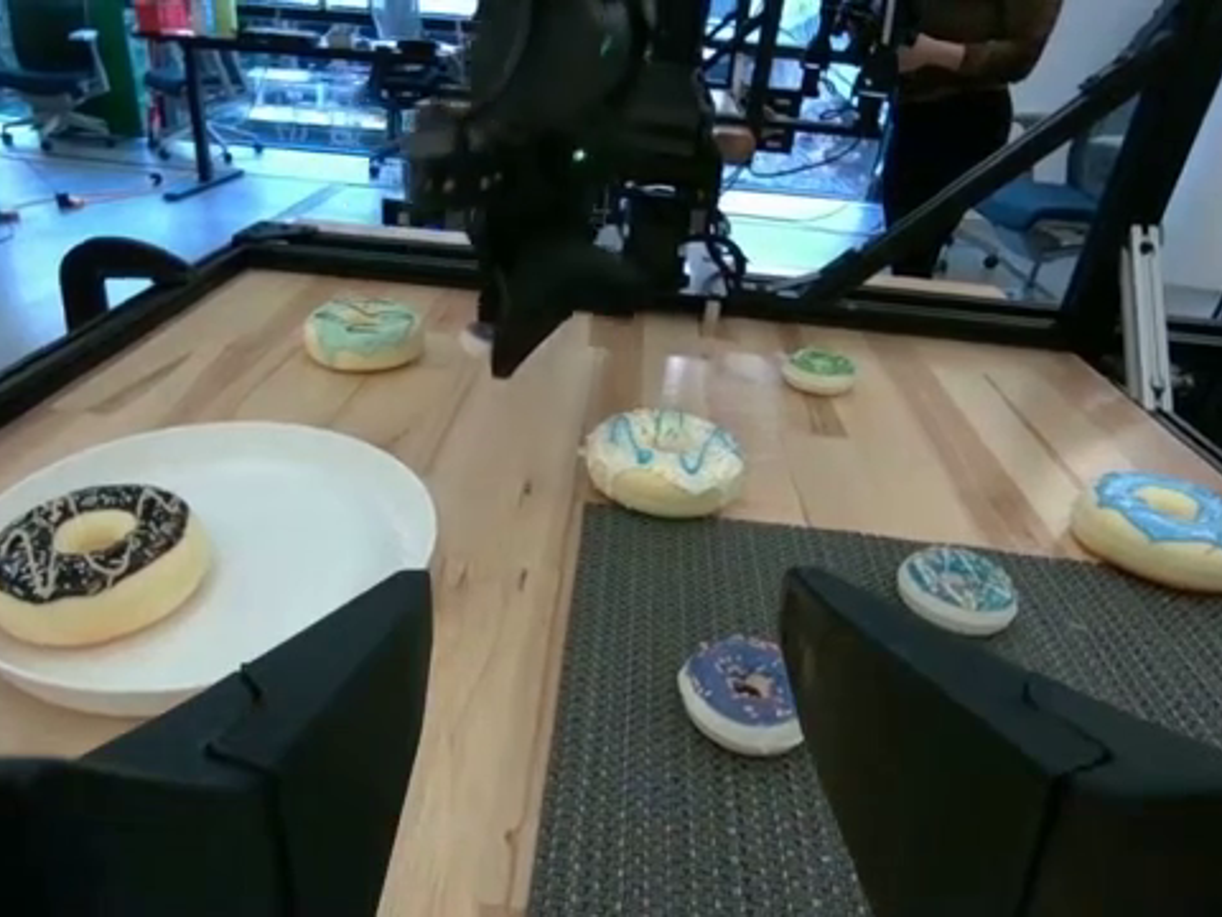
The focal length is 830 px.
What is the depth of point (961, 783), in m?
0.068
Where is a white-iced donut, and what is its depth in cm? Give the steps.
Position in the image: (660, 454)
Edges: (586, 456), (740, 470)
Span in pixels = √((740 - 586)² + (470 - 456)²) = 155 px
Real span ≈ 7.8 cm
Distance = focal length · real span / span in pixels = 830 · 7.8 / 155 = 41.8 cm
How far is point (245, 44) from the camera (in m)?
3.889
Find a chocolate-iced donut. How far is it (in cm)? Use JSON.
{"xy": [100, 559], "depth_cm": 30.9}
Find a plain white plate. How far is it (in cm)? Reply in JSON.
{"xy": [314, 508], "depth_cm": 39.0}
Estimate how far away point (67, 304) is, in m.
0.641
